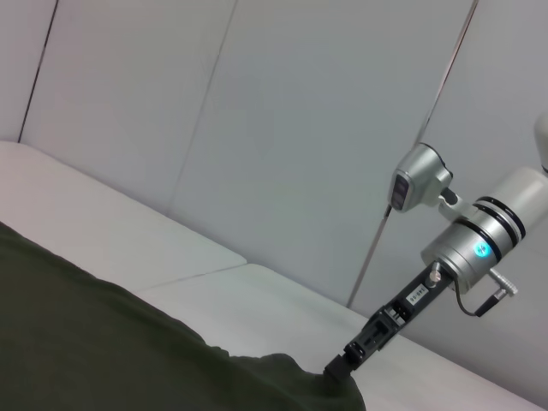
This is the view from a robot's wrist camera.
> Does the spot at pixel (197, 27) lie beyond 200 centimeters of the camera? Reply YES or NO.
NO.
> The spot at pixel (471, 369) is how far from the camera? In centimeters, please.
I'd say 76.5 centimeters.
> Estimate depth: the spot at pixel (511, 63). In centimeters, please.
75.3 centimeters or so.
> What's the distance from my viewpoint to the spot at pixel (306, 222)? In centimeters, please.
It's about 86.6 centimeters away.
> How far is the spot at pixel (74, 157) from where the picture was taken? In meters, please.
Looks like 1.037 meters.
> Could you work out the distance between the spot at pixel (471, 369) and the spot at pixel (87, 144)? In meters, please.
About 0.785 meters, straight-line.
